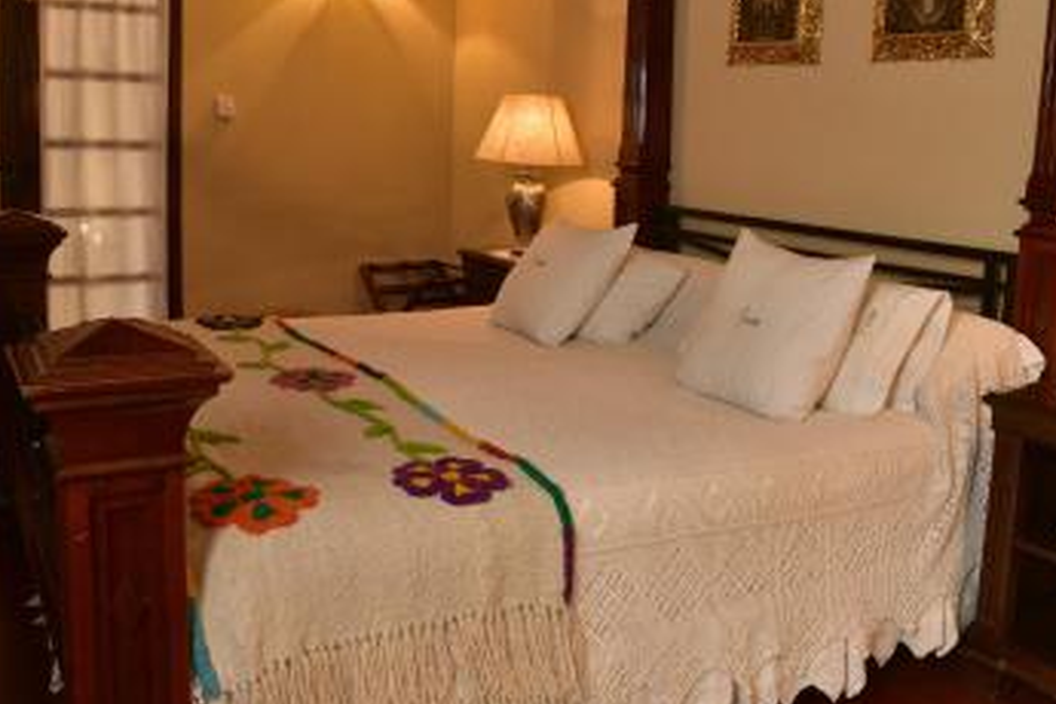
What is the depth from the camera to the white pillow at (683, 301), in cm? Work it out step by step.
Edge pixels: (698, 257), (661, 352)
Real size parallel to the image plane ~ 30.4 cm
Size in the image = sqrt((698 - 661)**2 + (352 - 257)**2) = 102 px
Focal length ~ 1080 px
Distance = focal length * real size / size in the image = 1080 * 30.4 / 102 = 321.9 cm
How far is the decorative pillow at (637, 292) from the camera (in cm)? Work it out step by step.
Edge pixels: (667, 254), (602, 343)
Real size parallel to the image plane ~ 33.1 cm
Size in the image = sqrt((667 - 602)**2 + (343 - 254)**2) = 110 px
Distance = focal length * real size / size in the image = 1080 * 33.1 / 110 = 325.0 cm
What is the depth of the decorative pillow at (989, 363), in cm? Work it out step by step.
Edge pixels: (980, 316), (934, 416)
Real size parallel to the image plane ~ 26.1 cm
Size in the image = sqrt((980 - 934)**2 + (416 - 316)**2) = 110 px
Distance = focal length * real size / size in the image = 1080 * 26.1 / 110 = 256.3 cm
